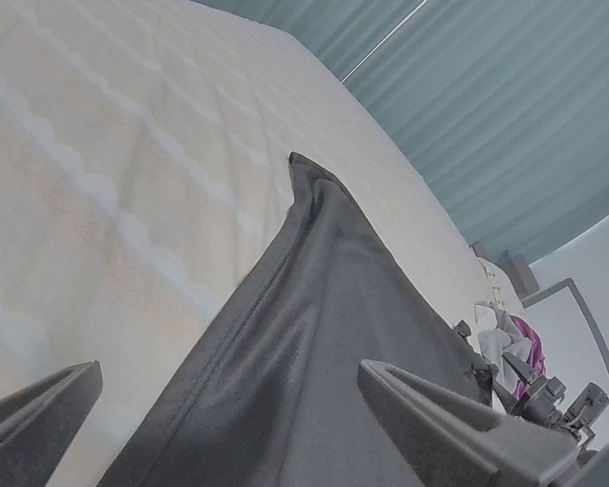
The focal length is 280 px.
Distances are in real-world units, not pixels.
Query: what is distance between the spot at (349, 5) and the spot at (424, 190)
Roughly is fine.
Result: Roughly 103 centimetres
Query: Could you estimate how far the spot at (409, 388) is from the camera? Roughly is fine.
Result: Roughly 8 centimetres
Query: From this vantage point, how far off is the spot at (246, 200)? Roughly is fine.
Result: Roughly 21 centimetres
